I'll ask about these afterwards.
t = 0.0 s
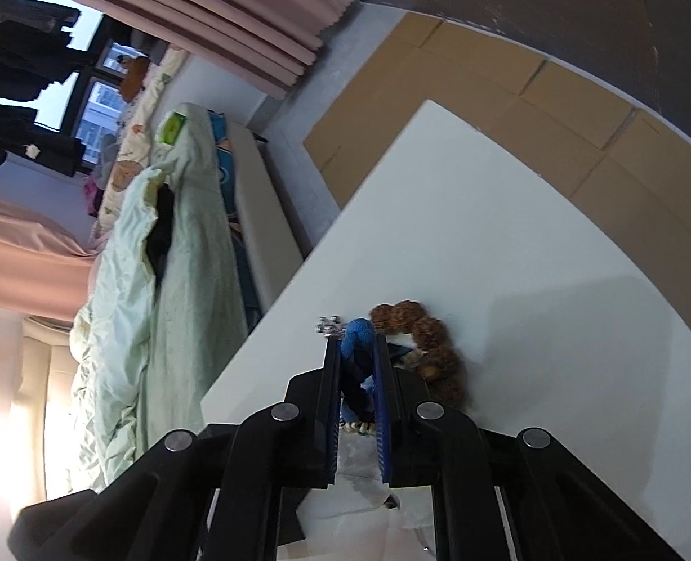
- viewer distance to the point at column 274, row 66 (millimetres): 1313
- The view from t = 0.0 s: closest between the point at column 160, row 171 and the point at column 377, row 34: point at column 160, row 171
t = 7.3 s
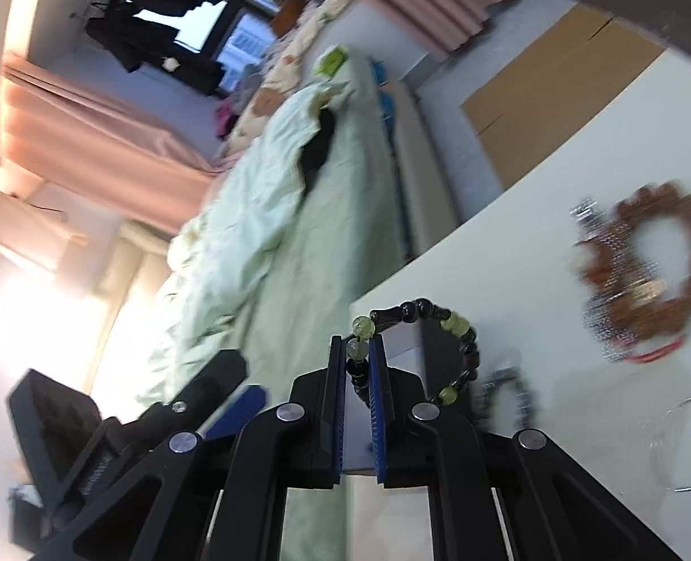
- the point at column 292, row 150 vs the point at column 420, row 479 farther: point at column 292, row 150
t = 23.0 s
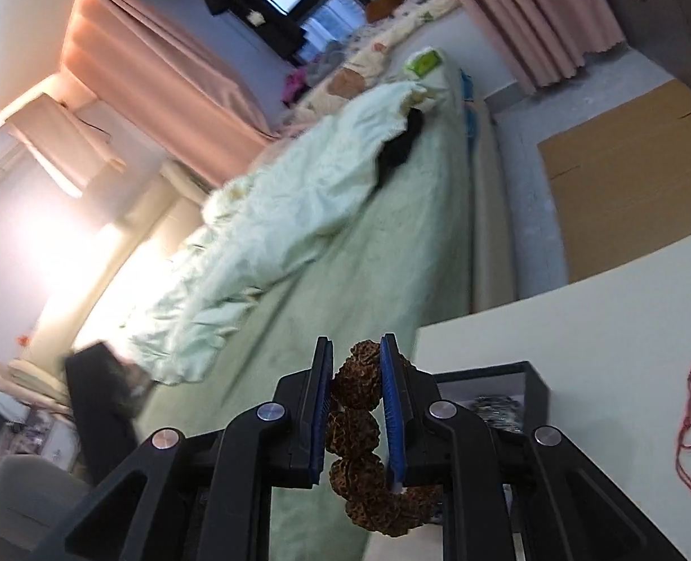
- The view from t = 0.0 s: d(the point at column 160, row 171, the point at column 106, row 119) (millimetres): 2077
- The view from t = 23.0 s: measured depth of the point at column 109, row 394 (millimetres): 136
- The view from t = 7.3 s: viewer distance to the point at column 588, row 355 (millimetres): 171
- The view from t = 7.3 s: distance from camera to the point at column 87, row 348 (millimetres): 1765
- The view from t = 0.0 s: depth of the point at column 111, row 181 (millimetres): 1546
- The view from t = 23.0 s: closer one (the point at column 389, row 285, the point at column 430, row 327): point at column 430, row 327
